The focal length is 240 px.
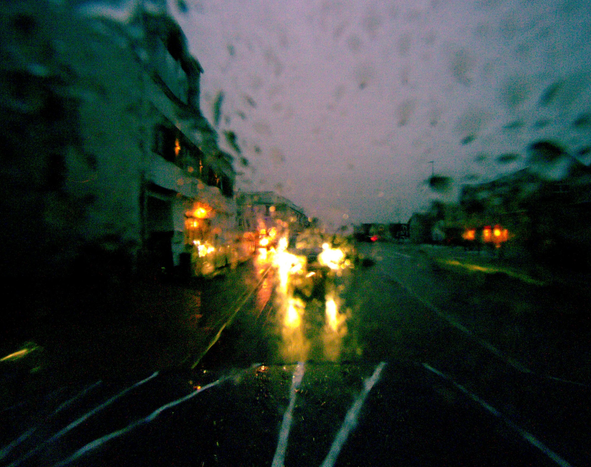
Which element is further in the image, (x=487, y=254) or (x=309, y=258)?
(x=487, y=254)

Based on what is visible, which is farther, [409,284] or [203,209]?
[203,209]

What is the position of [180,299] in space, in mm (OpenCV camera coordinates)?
(-3073, 1778, 6540)

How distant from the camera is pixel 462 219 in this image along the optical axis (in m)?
48.3

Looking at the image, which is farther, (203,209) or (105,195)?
(203,209)

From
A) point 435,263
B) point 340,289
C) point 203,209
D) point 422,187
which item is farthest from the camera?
point 422,187

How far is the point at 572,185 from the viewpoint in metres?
31.4

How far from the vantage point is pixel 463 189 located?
48811mm

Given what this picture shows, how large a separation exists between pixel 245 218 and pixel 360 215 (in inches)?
1944

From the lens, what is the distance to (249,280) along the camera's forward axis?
9.56 m

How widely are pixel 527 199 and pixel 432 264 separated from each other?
32246 millimetres

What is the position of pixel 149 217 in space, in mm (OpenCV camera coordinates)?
(-6084, -647, 10319)

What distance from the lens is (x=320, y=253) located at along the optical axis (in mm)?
8559

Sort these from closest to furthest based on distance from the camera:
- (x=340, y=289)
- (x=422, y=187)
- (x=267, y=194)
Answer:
(x=340, y=289), (x=422, y=187), (x=267, y=194)

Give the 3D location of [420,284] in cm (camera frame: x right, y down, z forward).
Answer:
(411, 166, 778)

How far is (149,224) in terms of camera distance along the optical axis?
33.9 ft

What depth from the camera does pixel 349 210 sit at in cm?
1319

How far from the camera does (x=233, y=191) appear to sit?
21.6 meters

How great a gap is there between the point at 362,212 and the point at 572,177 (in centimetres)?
3839

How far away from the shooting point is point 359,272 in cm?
1078

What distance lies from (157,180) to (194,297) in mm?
5173

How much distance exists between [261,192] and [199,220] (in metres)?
48.2

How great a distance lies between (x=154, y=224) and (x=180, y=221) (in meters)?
1.09
